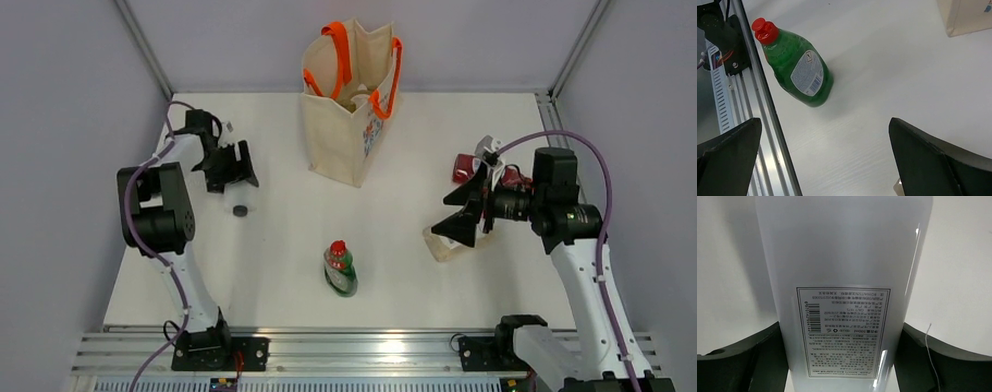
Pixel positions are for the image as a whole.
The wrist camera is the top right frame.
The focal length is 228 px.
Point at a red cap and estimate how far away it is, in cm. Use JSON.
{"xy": [764, 29], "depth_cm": 28.7}
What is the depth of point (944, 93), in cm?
37.4
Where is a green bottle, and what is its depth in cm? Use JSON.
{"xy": [798, 65], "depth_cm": 34.9}
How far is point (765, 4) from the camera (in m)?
0.629
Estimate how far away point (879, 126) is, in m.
0.390
